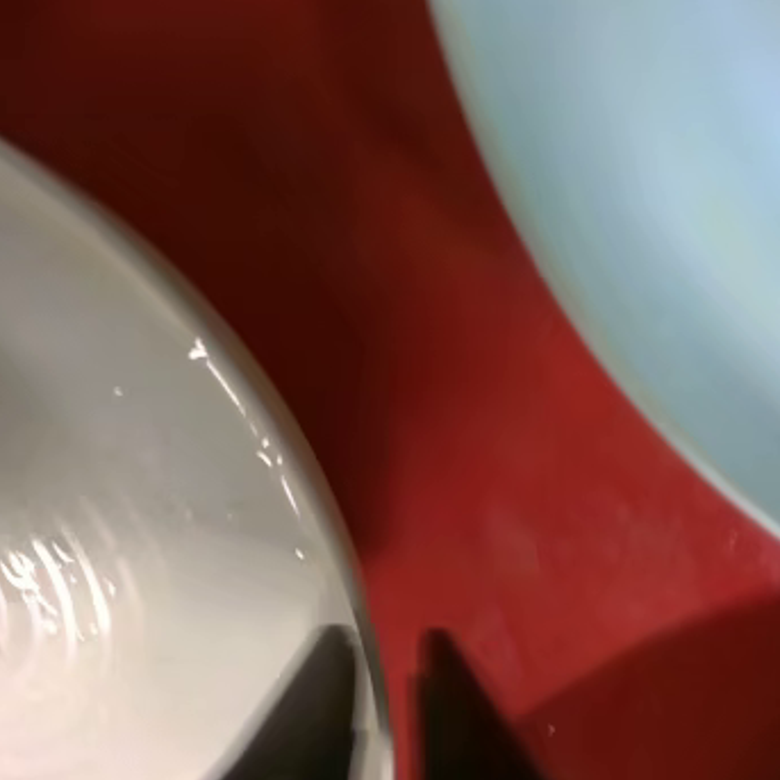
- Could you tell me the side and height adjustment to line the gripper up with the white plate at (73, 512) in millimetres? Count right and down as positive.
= -51, -2
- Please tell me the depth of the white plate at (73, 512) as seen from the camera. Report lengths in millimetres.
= 122
